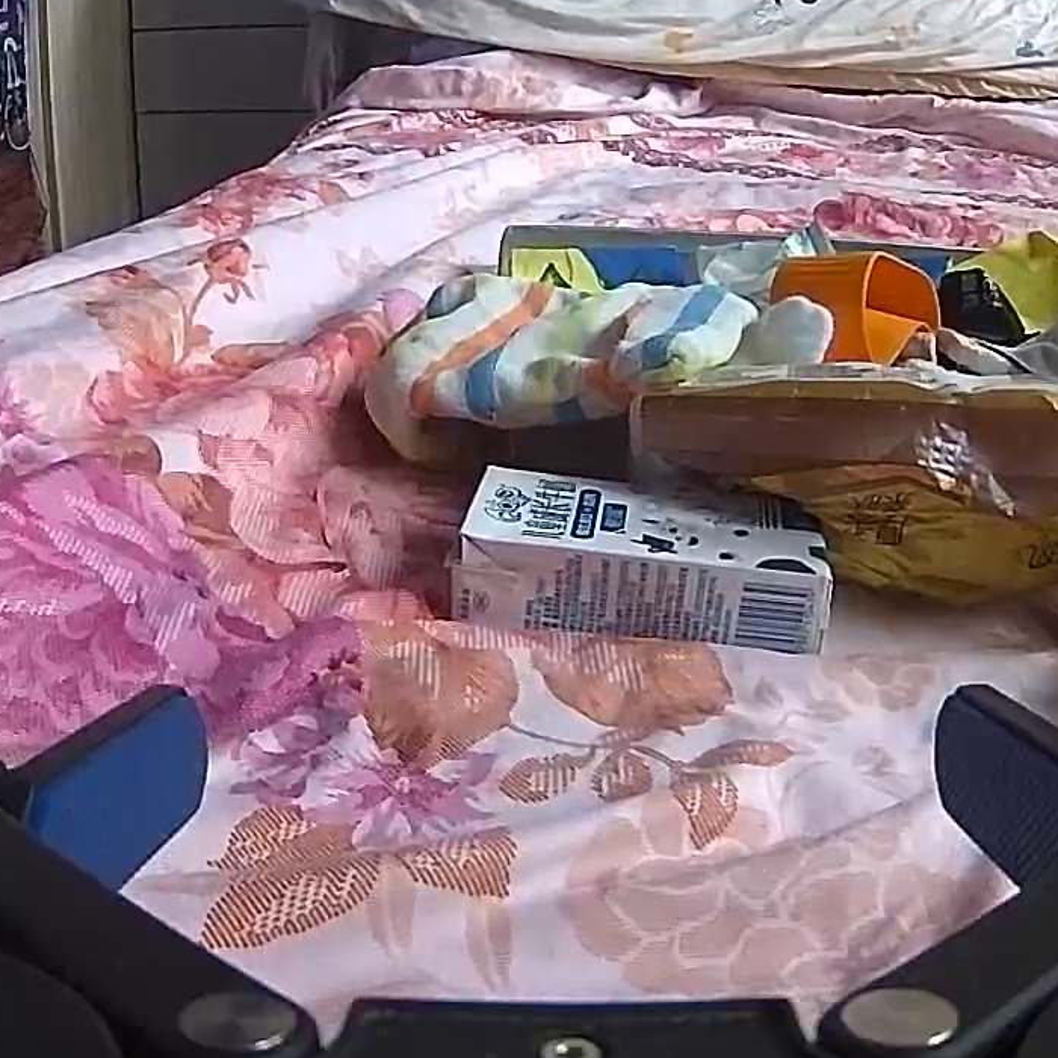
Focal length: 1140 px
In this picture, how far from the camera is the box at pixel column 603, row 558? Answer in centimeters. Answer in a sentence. The box at pixel column 603, row 558 sits 34.7 cm from the camera.
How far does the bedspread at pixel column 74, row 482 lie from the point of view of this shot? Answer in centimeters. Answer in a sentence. Along the camera's viewing axis, the bedspread at pixel column 74, row 482 is 35.7 cm out.
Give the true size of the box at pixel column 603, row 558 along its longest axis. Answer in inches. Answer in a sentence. Judging from the image, the box at pixel column 603, row 558 is about 4.6 in long.
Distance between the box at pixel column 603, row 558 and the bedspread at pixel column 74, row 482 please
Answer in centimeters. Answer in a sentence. In the real scene, the box at pixel column 603, row 558 and the bedspread at pixel column 74, row 482 are separated by 17.9 cm, point to point.
